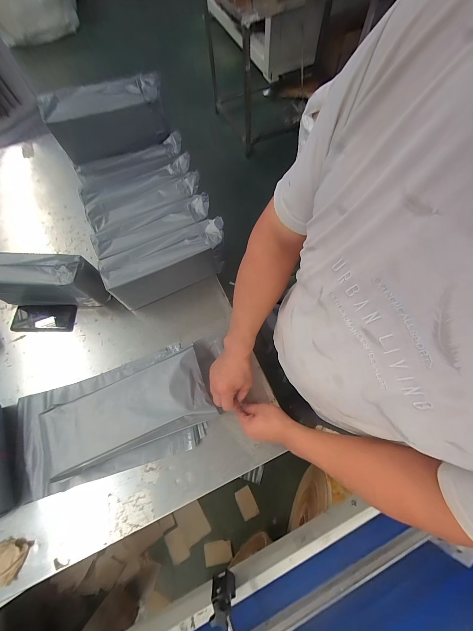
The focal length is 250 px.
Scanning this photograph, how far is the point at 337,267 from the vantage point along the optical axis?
25.0cm

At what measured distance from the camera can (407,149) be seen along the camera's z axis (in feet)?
0.594

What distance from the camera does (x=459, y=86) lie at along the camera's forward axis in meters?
0.157

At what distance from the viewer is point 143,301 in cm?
69.9

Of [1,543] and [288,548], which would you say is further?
[288,548]

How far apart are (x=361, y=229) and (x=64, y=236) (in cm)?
94.4

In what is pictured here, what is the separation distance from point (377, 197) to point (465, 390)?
0.163 metres

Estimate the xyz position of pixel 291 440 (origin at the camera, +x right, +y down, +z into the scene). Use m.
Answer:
(0.103, 0.232, 0.460)

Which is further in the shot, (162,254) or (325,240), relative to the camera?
(162,254)

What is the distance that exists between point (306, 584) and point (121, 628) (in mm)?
864

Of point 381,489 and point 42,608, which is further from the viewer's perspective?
point 42,608

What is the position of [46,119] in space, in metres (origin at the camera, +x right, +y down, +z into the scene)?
(-0.495, -0.512, 0.649)

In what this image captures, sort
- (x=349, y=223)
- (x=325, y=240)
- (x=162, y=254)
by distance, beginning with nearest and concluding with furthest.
(x=349, y=223) < (x=325, y=240) < (x=162, y=254)

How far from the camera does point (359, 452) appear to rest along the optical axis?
39.3 cm

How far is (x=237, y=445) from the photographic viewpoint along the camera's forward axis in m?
0.586

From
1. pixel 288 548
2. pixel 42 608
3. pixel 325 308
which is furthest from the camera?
pixel 42 608

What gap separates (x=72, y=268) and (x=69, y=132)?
0.425 m

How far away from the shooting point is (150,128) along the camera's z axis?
2.475 feet

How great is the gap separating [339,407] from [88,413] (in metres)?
0.502

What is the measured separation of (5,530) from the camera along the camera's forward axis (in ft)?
1.776

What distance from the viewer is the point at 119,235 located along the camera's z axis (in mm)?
644

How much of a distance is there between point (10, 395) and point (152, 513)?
1.573ft

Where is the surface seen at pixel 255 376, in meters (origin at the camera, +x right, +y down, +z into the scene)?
(0.049, 0.160, 0.658)
